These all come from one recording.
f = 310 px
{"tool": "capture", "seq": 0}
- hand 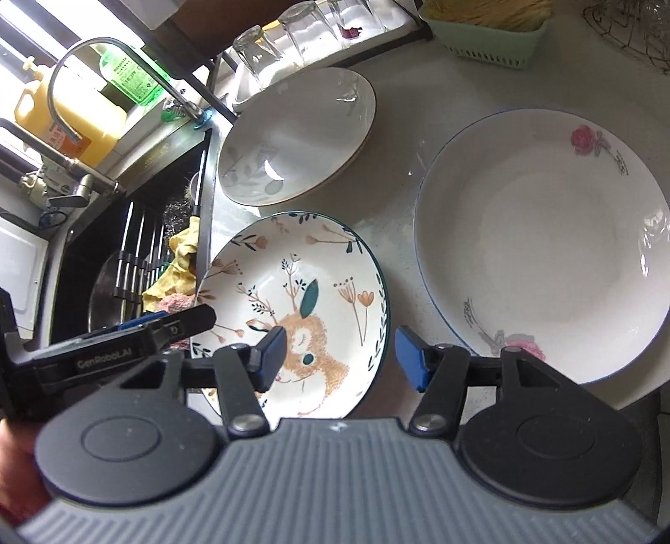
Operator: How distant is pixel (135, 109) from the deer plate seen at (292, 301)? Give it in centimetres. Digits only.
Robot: 65.9
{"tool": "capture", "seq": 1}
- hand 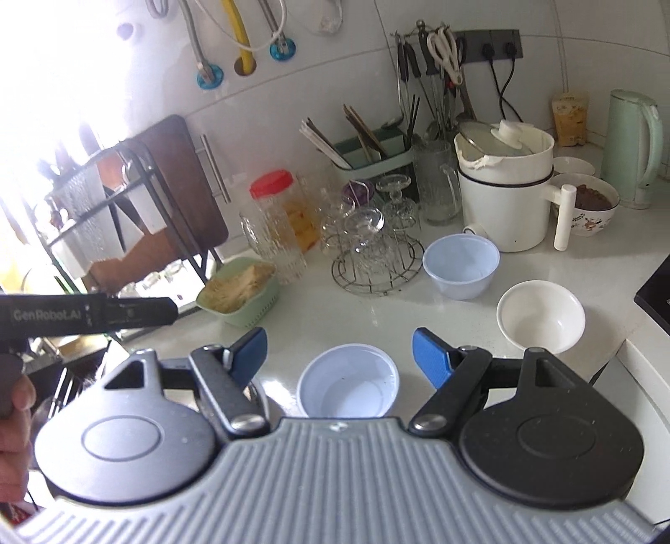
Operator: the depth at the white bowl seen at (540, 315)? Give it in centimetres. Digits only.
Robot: 35.2
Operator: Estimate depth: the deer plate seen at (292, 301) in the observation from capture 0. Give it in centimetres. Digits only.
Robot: 25.8
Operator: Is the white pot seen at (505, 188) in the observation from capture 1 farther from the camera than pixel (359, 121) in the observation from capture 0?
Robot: Yes.
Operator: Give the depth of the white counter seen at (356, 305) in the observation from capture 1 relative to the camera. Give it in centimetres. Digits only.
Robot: 48.6
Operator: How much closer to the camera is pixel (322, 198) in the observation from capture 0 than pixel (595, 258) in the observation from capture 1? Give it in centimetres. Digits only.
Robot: 10.6
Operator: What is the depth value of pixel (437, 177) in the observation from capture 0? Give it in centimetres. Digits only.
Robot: 21.0
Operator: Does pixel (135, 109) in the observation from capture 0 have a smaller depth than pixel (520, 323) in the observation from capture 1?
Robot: No.
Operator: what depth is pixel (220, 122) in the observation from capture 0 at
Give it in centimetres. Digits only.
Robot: 42.3
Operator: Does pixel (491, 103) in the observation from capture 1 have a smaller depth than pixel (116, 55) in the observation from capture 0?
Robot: No.
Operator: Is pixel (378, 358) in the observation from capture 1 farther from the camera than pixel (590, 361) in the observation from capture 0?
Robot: Yes.
